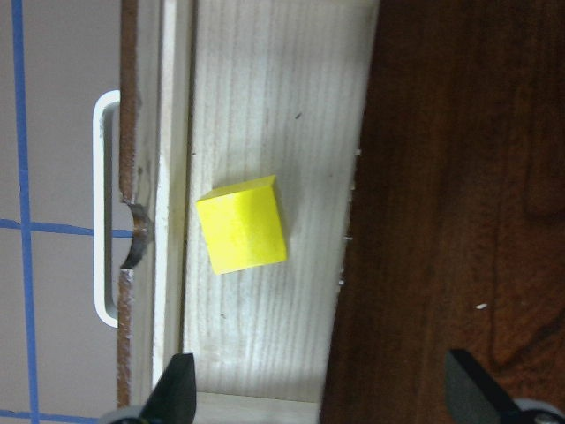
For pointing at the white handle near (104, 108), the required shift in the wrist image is up.
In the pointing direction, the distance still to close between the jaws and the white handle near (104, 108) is 11.4 cm.
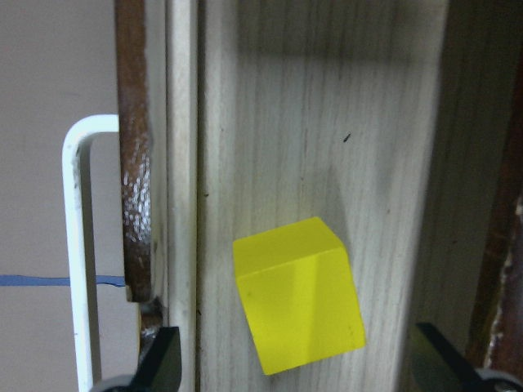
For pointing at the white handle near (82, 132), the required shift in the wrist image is up.
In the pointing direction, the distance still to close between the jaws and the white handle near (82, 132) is 0.5 cm.
